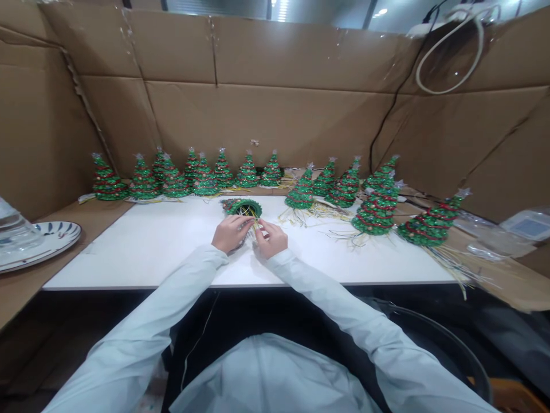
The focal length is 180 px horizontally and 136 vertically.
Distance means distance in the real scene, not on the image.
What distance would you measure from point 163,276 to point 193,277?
0.091 meters

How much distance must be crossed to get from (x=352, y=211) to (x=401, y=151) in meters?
0.429

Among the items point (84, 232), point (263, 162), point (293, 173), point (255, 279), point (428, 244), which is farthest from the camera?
point (293, 173)

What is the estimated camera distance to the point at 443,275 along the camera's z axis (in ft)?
1.420

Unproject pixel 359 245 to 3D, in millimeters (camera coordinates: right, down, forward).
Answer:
(213, 132, 488)

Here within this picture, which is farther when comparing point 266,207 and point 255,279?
point 266,207

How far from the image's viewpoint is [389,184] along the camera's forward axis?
22.14 inches

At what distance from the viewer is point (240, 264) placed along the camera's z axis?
383 millimetres

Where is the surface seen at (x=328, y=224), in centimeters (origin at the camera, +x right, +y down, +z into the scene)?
(15.9, 7.0, 56.8)

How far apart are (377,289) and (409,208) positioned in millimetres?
590

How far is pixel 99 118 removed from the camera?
57.0cm

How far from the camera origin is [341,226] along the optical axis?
0.561 meters

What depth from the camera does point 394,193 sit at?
49.0cm

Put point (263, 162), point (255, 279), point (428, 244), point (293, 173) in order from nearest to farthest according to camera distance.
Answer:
1. point (255, 279)
2. point (428, 244)
3. point (263, 162)
4. point (293, 173)

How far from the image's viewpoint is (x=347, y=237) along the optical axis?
513mm

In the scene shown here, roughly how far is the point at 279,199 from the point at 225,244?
0.382 metres

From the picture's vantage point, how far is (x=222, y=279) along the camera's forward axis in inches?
13.48

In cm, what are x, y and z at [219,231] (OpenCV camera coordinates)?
(-12.1, 7.1, 38.3)

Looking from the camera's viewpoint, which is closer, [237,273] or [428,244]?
[237,273]

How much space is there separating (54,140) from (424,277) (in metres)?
1.022

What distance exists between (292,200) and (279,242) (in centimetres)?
29.6

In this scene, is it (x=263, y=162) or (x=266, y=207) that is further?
(x=263, y=162)

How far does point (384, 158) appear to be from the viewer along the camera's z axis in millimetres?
883
